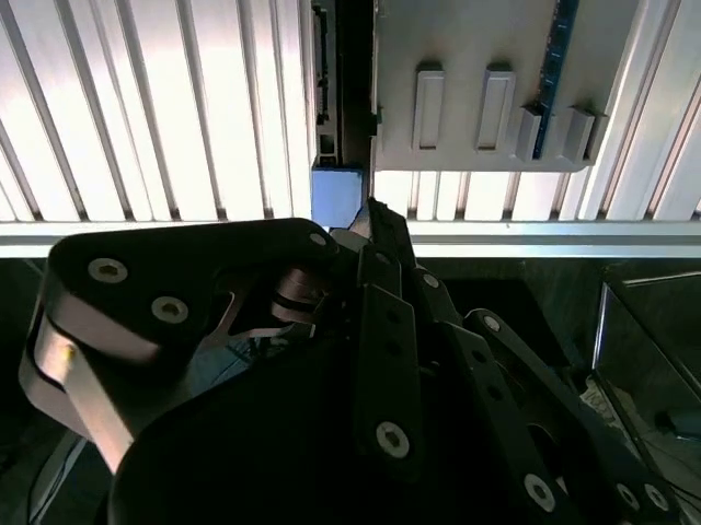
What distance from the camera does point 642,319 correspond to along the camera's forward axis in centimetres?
103.2

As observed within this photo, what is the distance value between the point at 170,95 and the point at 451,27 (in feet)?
0.657

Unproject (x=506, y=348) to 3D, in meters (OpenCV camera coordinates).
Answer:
(0.040, 0.022, 0.110)

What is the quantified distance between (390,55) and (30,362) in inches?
10.62

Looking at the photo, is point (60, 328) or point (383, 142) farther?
point (383, 142)

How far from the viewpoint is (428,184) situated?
34.5 centimetres

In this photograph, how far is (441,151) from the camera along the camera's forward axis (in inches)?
12.63

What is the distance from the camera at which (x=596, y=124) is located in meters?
0.291

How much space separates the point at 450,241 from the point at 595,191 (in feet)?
0.393

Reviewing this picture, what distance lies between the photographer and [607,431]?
0.310 ft

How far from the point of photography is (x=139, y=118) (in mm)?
320

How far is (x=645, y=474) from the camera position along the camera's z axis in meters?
0.088

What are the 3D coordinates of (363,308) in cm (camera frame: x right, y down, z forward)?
(0.3, 1.0, 9.1)

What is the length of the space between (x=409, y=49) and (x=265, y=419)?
0.276 meters

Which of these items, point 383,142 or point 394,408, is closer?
point 394,408

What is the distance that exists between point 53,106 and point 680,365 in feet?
3.752

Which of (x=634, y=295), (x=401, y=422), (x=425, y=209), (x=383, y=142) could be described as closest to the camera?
(x=401, y=422)

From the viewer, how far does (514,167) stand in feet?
1.078

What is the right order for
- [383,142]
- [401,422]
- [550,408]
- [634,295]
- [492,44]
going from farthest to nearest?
[634,295] → [383,142] → [492,44] → [550,408] → [401,422]

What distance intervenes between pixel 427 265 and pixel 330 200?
1185 mm

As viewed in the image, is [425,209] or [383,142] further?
[425,209]

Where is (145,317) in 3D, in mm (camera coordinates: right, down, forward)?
(-33, 9, 70)

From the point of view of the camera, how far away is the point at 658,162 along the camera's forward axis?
0.330 m
